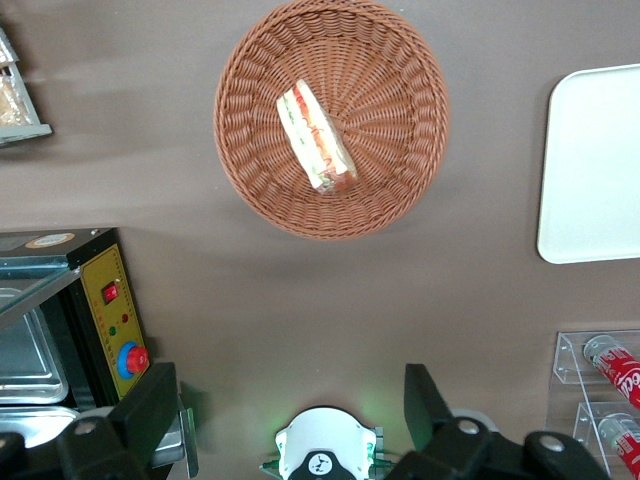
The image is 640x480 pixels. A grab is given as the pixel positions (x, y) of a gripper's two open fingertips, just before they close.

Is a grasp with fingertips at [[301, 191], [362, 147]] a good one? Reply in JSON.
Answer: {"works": true}

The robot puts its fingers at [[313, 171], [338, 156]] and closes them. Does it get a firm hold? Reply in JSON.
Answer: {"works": false, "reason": "too_narrow"}

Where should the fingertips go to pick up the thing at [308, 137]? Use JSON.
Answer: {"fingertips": [[292, 178], [355, 141]]}

